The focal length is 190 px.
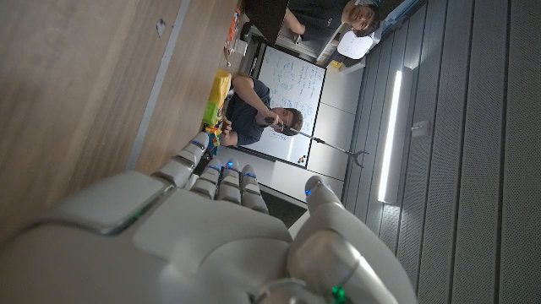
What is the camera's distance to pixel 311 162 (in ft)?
7.811

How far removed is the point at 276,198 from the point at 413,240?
1304 mm

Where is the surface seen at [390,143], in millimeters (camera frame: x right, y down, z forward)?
(1120, -113, 1702)

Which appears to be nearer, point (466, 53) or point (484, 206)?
point (484, 206)

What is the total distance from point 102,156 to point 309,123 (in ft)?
6.956

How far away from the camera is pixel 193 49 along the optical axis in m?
0.312

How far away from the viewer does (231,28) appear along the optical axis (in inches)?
24.14

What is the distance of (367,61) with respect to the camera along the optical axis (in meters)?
2.628

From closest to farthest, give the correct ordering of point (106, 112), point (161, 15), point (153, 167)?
1. point (106, 112)
2. point (161, 15)
3. point (153, 167)

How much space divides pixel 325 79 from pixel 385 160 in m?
1.315

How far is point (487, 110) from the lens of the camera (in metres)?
1.173

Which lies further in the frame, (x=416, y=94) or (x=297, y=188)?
(x=297, y=188)

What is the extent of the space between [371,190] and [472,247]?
885 millimetres

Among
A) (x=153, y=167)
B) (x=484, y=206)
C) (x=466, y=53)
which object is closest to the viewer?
(x=153, y=167)

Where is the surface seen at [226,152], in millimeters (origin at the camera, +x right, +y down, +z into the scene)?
(-436, -42, 2045)

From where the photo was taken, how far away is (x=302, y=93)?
2175mm

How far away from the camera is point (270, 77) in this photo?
6.961 feet

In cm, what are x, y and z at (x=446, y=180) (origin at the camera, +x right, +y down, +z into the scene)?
(124.3, 15.2, 129.4)

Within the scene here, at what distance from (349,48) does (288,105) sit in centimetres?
80.5

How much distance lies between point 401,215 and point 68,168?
1.948 m

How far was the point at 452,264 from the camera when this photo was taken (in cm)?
114.5

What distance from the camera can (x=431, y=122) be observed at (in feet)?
4.948
